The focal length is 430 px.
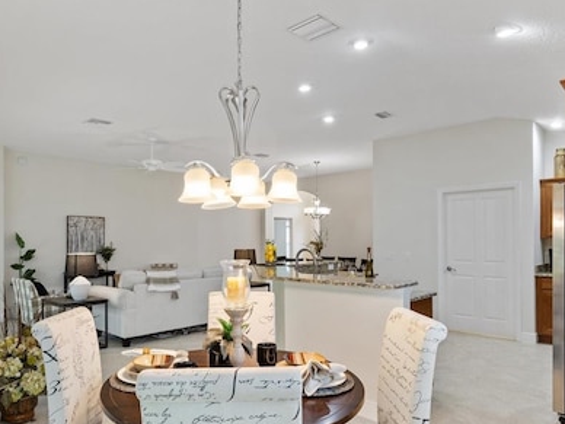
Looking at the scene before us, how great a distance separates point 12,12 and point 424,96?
3960 millimetres

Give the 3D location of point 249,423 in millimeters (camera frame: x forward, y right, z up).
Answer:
(1062, -85, -540)

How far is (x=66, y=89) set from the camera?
4.31 meters

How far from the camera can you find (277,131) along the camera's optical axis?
6.28 metres

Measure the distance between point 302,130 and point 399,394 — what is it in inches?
193

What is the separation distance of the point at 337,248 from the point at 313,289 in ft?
22.3

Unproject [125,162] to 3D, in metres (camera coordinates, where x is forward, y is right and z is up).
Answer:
(8.05, -2.99, 0.93)

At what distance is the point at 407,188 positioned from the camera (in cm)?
678

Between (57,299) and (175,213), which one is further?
(175,213)

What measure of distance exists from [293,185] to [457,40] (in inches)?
87.0

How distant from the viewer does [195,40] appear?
134 inches

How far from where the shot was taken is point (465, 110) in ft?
18.1

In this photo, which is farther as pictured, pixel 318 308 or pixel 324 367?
pixel 318 308

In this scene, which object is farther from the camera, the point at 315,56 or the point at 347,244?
the point at 347,244

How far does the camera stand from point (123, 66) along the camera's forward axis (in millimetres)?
3825

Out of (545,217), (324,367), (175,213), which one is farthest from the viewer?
(175,213)

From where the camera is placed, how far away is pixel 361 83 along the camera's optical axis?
178 inches

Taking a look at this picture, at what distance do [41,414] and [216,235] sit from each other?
7.17 metres

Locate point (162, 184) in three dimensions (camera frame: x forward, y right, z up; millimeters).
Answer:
(9114, -2593, 577)

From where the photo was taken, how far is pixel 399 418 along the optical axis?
1700 mm

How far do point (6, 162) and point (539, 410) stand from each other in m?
7.74

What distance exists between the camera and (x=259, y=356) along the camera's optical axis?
1.82 metres

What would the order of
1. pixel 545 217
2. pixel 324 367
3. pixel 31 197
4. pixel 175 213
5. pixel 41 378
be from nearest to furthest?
pixel 324 367 < pixel 41 378 < pixel 545 217 < pixel 31 197 < pixel 175 213
